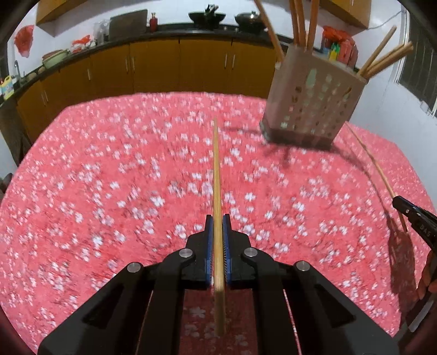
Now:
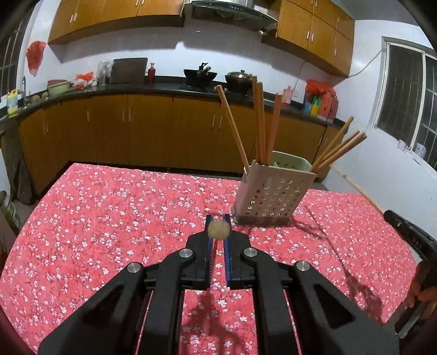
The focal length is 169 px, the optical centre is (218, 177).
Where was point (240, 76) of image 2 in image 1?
[251, 16]
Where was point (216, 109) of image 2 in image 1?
[228, 48]
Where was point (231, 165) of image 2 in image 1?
hidden
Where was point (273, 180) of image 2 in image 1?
[317, 75]
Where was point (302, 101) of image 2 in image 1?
[319, 47]
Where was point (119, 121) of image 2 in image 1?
[122, 71]
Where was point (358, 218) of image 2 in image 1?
[394, 163]
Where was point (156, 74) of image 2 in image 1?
[159, 23]
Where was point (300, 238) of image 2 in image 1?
[346, 169]
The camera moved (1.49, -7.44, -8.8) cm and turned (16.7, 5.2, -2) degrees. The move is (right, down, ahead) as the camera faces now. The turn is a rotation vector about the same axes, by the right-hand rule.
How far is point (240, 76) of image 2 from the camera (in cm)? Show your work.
In image 1: (251, 16)
Lens distortion: too large to triangulate
Depth by eye ≈ 134.6 cm
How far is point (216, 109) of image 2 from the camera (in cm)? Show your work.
In image 1: (228, 48)
Lens distortion: too large to triangulate
Depth by eye ≈ 128.5 cm
